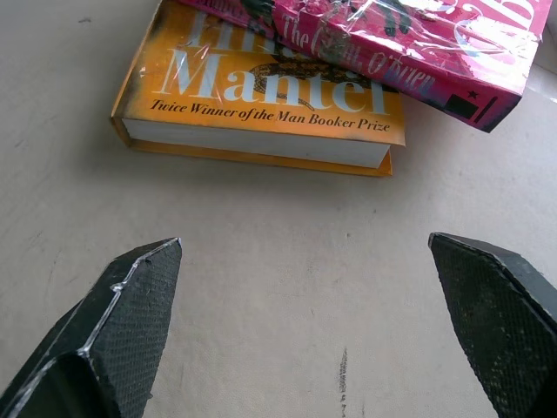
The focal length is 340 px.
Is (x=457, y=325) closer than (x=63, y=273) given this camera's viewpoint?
Yes

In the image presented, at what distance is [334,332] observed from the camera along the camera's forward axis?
145mm

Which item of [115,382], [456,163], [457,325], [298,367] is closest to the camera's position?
[115,382]

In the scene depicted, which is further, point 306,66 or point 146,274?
point 306,66

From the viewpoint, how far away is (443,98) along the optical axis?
0.180 metres

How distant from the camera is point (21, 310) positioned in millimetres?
140

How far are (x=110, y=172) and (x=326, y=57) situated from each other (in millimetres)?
131

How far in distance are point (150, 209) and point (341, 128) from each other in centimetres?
10.4

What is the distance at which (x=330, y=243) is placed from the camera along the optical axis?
6.47 inches

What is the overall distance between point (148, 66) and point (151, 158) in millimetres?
51

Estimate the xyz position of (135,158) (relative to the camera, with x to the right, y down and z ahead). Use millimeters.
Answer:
(-72, -26, 178)

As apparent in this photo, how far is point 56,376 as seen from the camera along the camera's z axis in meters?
0.053

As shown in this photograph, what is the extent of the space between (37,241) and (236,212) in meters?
0.090

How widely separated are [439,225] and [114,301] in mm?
160

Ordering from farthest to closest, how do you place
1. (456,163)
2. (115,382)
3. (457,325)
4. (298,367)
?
(456,163)
(298,367)
(457,325)
(115,382)

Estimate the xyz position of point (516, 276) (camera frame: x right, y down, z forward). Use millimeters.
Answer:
(48, 13, 67)

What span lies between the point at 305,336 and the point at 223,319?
35mm

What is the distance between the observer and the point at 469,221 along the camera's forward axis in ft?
0.579

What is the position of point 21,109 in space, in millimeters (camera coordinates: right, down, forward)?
(-138, -54, 185)

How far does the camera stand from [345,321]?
0.148m

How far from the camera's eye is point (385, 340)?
0.145m

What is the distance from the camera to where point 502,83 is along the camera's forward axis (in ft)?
0.546

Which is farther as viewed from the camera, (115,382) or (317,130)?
(317,130)
